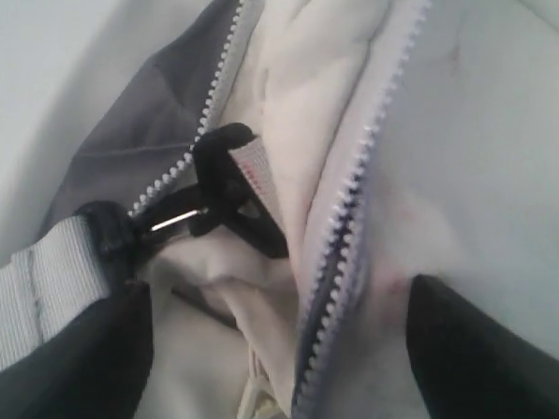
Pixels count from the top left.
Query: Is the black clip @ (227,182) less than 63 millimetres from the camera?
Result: nope
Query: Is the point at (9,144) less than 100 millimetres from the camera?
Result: nope
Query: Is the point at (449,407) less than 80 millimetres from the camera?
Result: nope
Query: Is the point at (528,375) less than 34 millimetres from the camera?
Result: nope
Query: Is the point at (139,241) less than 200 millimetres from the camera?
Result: yep
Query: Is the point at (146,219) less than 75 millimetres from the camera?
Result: nope
